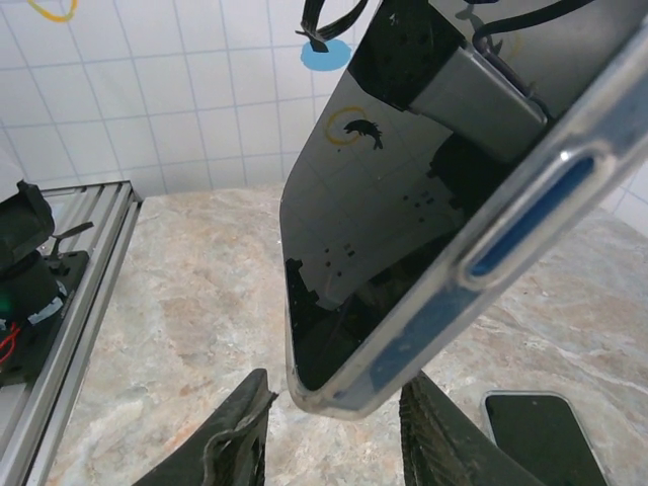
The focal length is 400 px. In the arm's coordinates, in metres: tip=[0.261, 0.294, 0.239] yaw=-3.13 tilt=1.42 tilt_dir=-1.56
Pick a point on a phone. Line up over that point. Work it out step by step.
Phone: at (534, 425)
Going straight down, the gripper lands: below the picture
Error right in the picture ≈ 0.156 m
Error up in the picture ≈ 0.118 m
Picture right, in the arm's axes = (cos(yaw), sin(yaw)) = (cos(-3.13), sin(-3.13)) = (-1.000, -0.012)
Picture up, in the arm's axes = (-sin(yaw), cos(yaw)) = (0.012, -1.000)
Move = error right · picture right + error up · picture up = 0.156 · (-1.000, -0.012) + 0.118 · (0.012, -1.000) = (-0.155, -0.120) m
New position = tip + move = (0.261, 0.294) + (-0.155, -0.120) = (0.106, 0.174) m
Distance to move = √((-0.155)² + (-0.120)²) = 0.196 m
Lined up already (within 0.02 m)? 0.196 ≥ 0.02, so no
